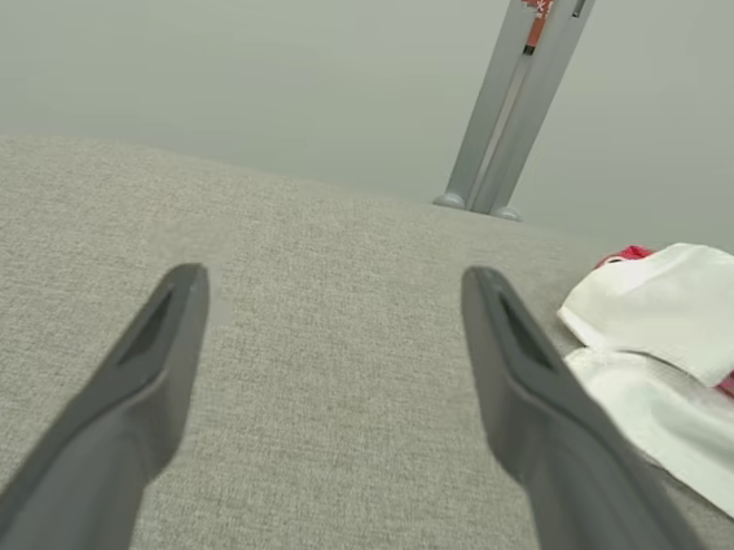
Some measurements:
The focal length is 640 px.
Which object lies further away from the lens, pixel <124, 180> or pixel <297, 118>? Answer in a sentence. Measured from the camera, the farther of pixel <124, 180> and pixel <297, 118> is pixel <297, 118>.
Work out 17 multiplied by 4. It is 68.
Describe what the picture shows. Two dark gripper fingers reach over a grey textured surface, with white and red fabric on the right and a grey metal post against a pale wall behind.
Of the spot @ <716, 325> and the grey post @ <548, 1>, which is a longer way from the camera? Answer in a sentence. Measured from the camera, the farther of the spot @ <716, 325> and the grey post @ <548, 1> is the grey post.
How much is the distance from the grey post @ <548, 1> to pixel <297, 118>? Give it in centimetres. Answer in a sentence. A string stretched from the grey post @ <548, 1> to pixel <297, 118> would measure 29.4 centimetres.
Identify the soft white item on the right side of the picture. It looks like a piece of white cloth with some red fabric beside it.
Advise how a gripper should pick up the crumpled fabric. Pinch a raised fold of the fabric between the fingers and lift it slowly so that it doesn't slip or snag.
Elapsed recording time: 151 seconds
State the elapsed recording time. The elapsed recording time is 151 seconds.
